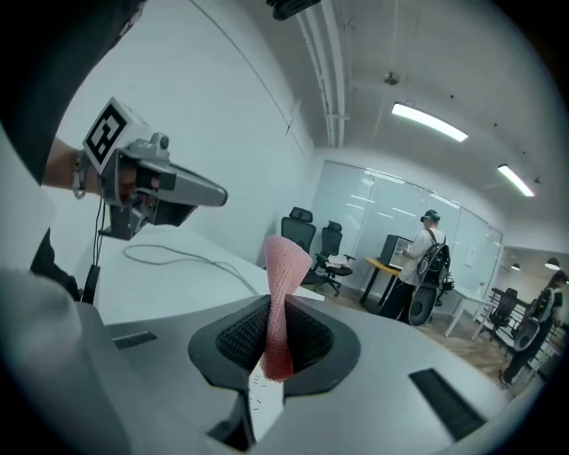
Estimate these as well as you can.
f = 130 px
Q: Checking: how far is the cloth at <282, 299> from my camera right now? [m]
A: 0.098 metres
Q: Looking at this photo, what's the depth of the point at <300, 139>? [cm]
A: 190.3 centimetres
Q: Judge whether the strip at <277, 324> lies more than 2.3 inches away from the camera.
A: yep
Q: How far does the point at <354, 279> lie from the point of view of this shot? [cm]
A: 241.0 centimetres
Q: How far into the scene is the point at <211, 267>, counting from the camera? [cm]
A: 49.7 centimetres
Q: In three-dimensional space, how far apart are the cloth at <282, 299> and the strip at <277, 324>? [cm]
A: 2.0 centimetres
